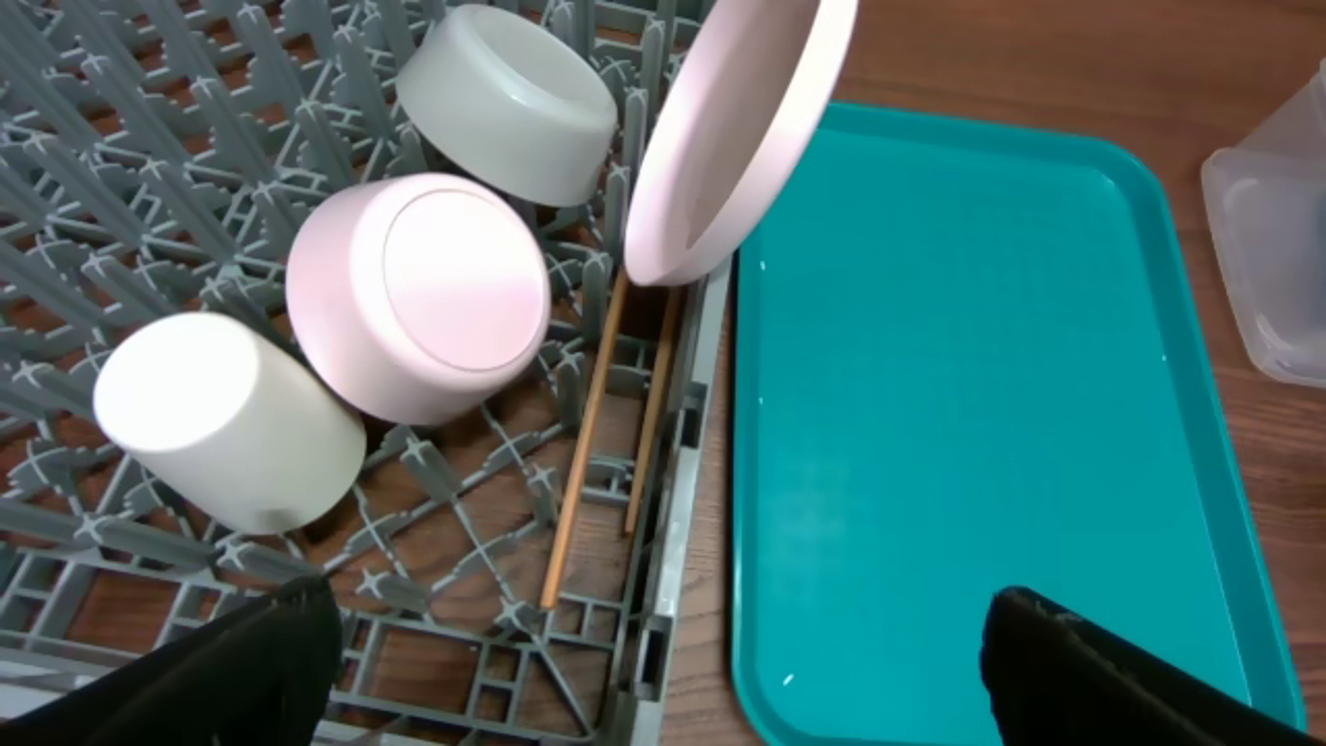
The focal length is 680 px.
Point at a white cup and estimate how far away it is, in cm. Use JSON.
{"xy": [224, 421], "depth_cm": 23.9}
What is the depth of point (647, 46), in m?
0.377
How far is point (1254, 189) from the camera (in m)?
0.462
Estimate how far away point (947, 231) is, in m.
0.459
